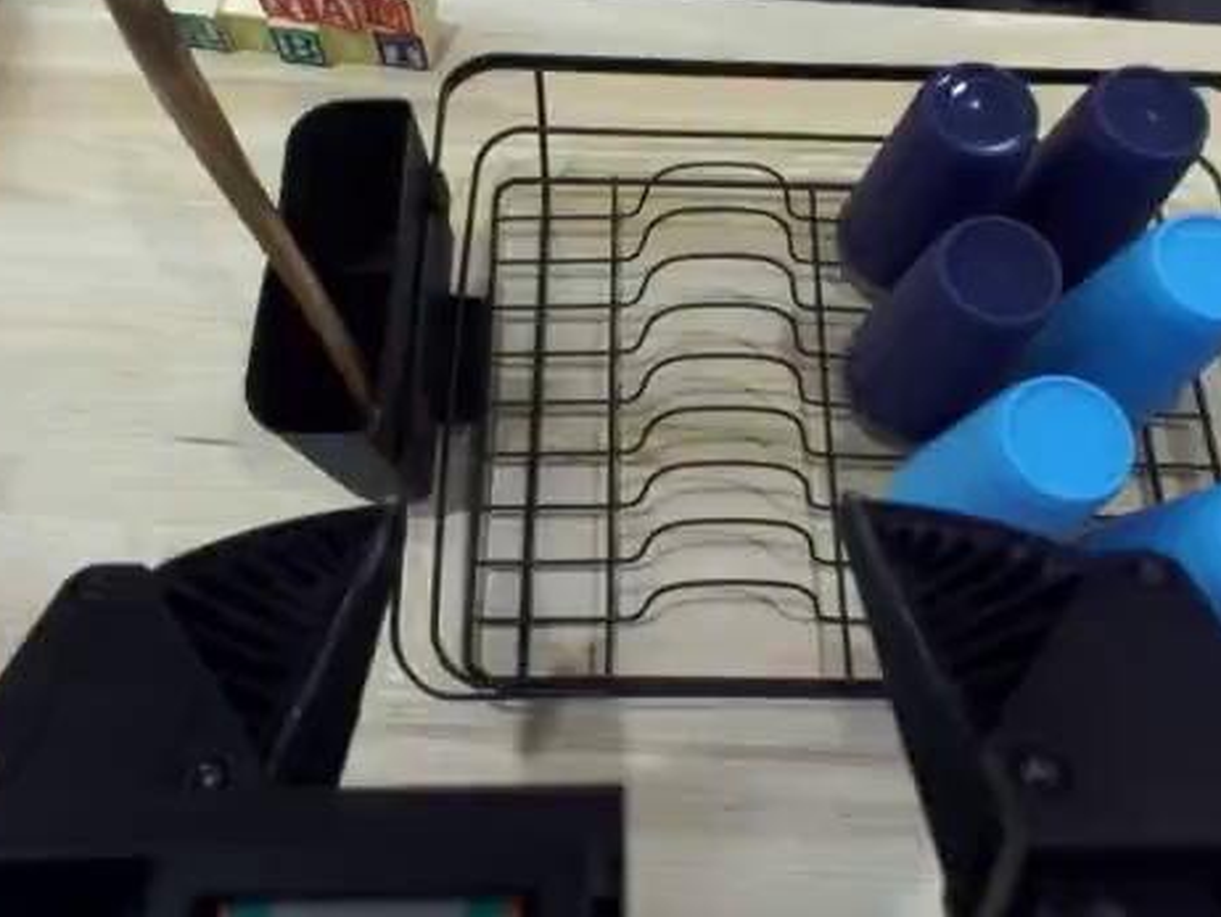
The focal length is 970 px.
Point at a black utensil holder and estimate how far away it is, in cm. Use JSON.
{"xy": [366, 199], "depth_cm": 45.6}
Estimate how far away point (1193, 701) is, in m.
0.125
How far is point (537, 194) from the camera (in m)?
0.545
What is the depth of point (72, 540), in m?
0.470
